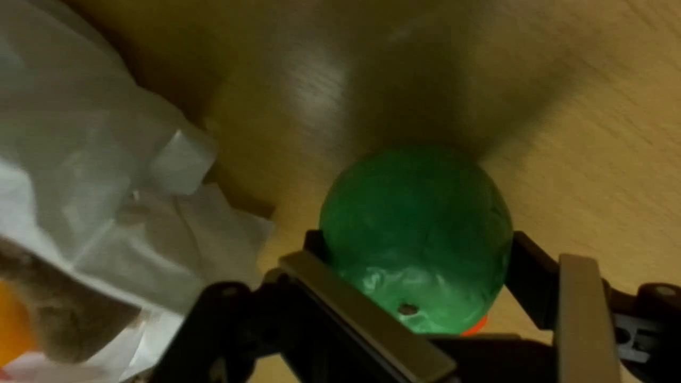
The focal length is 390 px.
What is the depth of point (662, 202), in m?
0.204
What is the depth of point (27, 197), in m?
0.110
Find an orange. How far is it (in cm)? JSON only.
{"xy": [14, 324], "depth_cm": 19.4}
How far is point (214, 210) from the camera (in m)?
0.192
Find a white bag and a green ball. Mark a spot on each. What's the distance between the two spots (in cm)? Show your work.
White bag: at (85, 133), depth ~ 12.3 cm
Green ball: at (414, 223), depth ~ 12.5 cm
Gap across the image ~ 10.8 cm
Depth gap = 12.5 - 12.3 = 0.2 cm
Total distance = sqrt(gap across the image**2 + depth gap**2) = sqrt(10.8**2 + 0.2**2) = 10.8 cm
